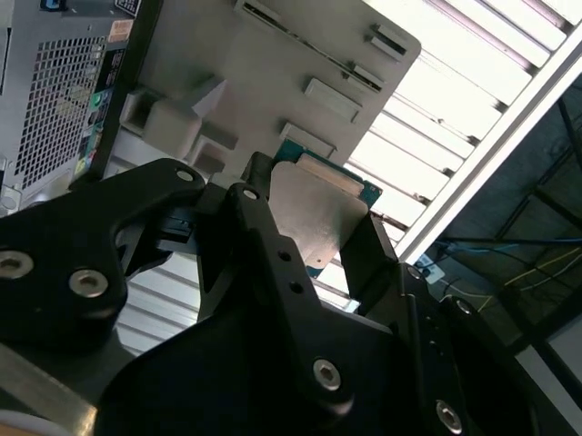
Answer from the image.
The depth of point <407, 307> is 96 millimeters.
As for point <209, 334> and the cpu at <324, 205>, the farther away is the cpu at <324, 205>.
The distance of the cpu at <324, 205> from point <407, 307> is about 56 millimeters.
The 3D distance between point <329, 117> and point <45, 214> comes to 310 millimeters.
